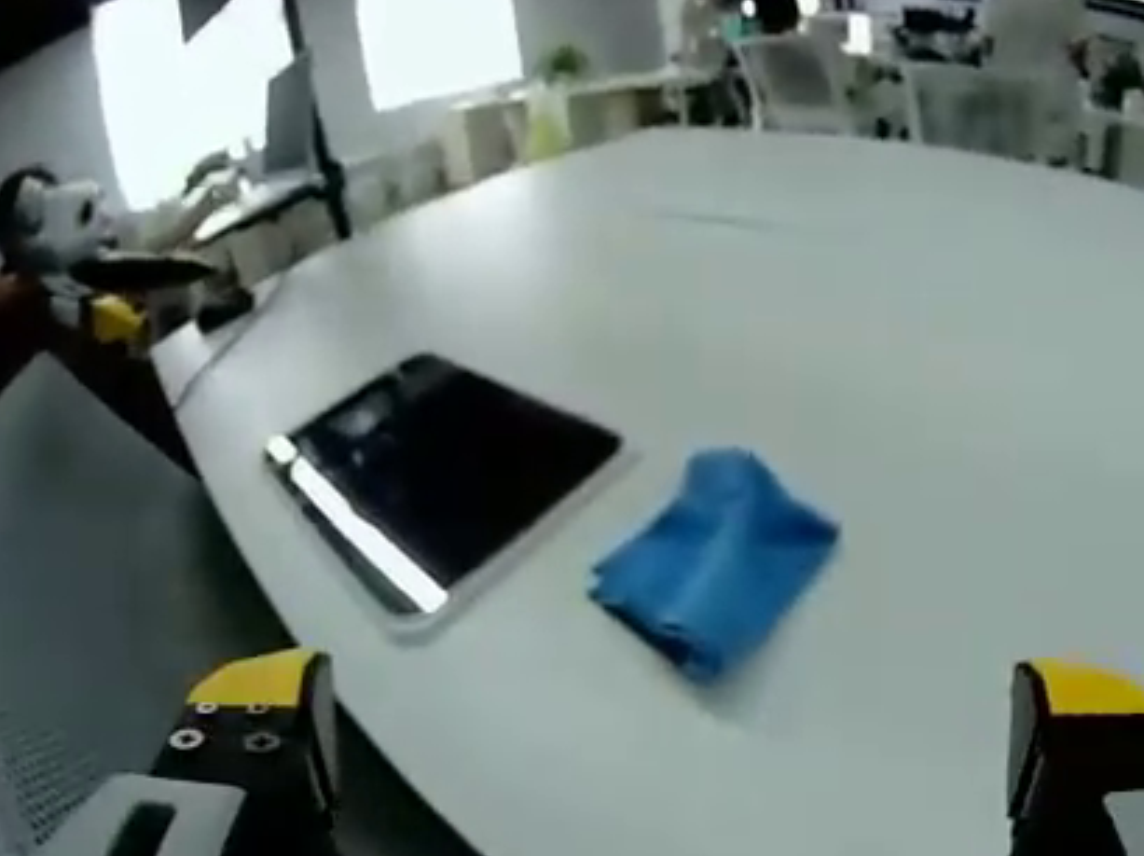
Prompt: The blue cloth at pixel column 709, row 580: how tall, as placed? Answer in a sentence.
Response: Its top is 2.8 centimetres up.

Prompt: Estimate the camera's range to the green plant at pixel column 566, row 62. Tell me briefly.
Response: Somewhere near 420.1 centimetres.

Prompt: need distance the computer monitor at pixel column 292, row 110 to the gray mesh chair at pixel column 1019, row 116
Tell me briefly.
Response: Somewhere around 182.6 centimetres.

